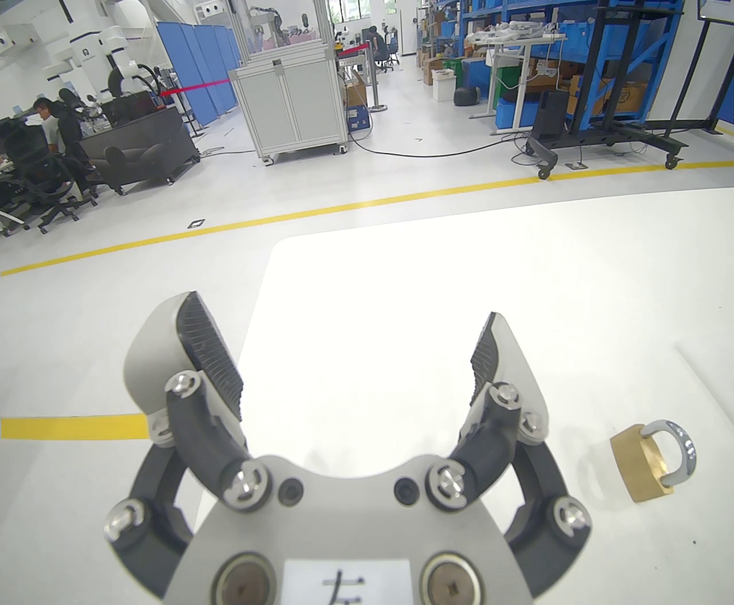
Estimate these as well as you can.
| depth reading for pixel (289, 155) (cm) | 311 |
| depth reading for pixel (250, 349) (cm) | 31 |
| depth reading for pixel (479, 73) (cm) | 334 |
